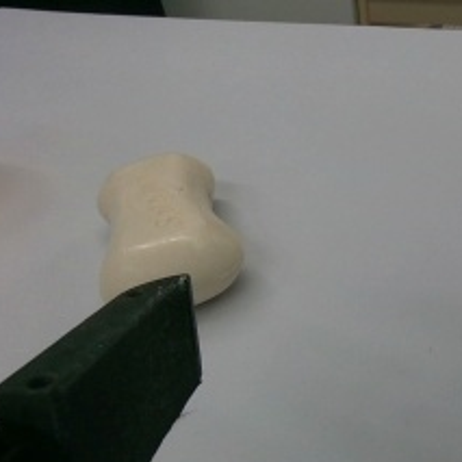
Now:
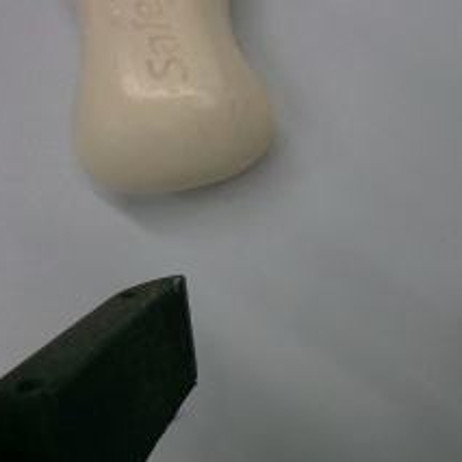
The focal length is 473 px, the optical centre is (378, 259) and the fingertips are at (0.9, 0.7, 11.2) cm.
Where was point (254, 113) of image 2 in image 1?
[228, 240]
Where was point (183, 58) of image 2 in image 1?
[178, 216]
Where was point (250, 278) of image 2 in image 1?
[235, 365]
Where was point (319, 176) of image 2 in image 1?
[286, 289]
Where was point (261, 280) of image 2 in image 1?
[244, 365]
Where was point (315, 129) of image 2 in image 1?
[280, 264]
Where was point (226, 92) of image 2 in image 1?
[207, 228]
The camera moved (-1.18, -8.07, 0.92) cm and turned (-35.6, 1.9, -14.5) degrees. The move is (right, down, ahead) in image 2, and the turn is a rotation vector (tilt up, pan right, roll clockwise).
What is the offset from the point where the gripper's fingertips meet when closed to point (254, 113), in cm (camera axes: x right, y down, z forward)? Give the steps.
In image 1: (228, 240)
Lens distortion: small
Without the rotation = (228, 240) rotated by (35.6, -1.9, 14.5) degrees = (220, -167)
Shift in y = -167 - 113 = -280 px
Pixels from centre = -167 - 259 = -426 px
Depth = (focal length * move down - pixels from centre * move ahead) / shift = (473 * (-8.07) - (-426) * 0.92) / (-280) = (-3817.11 - (-391.92)) / (-280) = -3425.19 / (-280) = 12.2 cm
Right of the camera = (x - centre x) * depth / focal length = (254 - 378) * 12.2 / 473 = -3.2 cm
Down from the camera = (y - centre y) * depth / focal length = (113 - 259) * 12.2 / 473 = -3.8 cm
From the fingertips = (right, down, depth) - fingertips = (-3.2, -3.8, 12.2) - (0.9, 0.7, 11.2) = (-4.1, -4.5, 1.0) cm
Between the fingers? no
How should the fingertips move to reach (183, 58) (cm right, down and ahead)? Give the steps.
In image 1: (178, 216)
Lens distortion: small
Without the rotation = (178, 216) rotated by (35.6, -1.9, 14.5) degrees = (152, -233)
Shift in y = -233 - 58 = -291 px
Pixels from centre = -233 - 259 = -492 px
Depth = (focal length * move down - pixels from centre * move ahead) / shift = (473 * (-8.07) - (-492) * 0.92) / (-291) = (-3817.11 - (-452.64)) / (-291) = -3364.47 / (-291) = 11.6 cm
Right of the camera = (x - centre x) * depth / focal length = (183 - 378) * 11.6 / 473 = -4.8 cm
Down from the camera = (y - centre y) * depth / focal length = (58 - 259) * 11.6 / 473 = -4.9 cm
From the fingertips = (right, down, depth) - fingertips = (-4.8, -4.9, 11.6) - (0.9, 0.7, 11.2) = (-5.7, -5.6, 0.4) cm
Between the fingers? no
